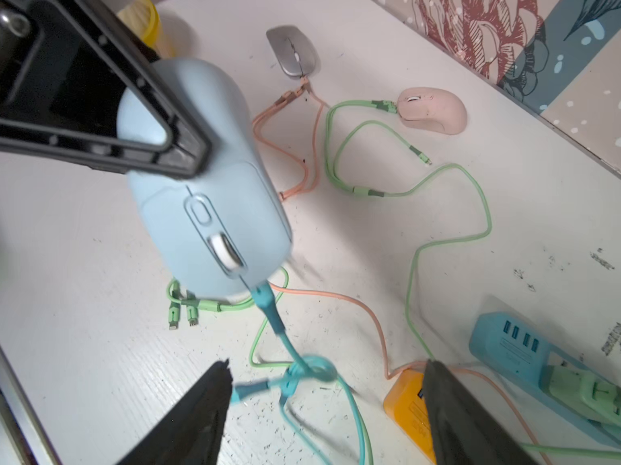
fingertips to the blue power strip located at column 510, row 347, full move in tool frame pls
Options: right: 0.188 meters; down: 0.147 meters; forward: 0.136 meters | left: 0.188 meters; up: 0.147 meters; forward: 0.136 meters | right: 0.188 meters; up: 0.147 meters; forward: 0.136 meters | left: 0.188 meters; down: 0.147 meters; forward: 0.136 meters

right: 0.188 meters; down: 0.147 meters; forward: 0.136 meters

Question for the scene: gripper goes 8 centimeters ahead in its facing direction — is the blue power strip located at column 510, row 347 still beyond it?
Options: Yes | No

Yes

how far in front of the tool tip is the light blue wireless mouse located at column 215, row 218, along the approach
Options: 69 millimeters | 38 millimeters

38 millimeters

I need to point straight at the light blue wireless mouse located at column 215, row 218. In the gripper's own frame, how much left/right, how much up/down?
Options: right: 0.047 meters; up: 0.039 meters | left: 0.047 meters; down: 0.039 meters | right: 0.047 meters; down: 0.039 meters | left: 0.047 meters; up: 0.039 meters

left: 0.047 meters; up: 0.039 meters

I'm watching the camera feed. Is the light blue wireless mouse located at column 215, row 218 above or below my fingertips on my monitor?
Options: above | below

above

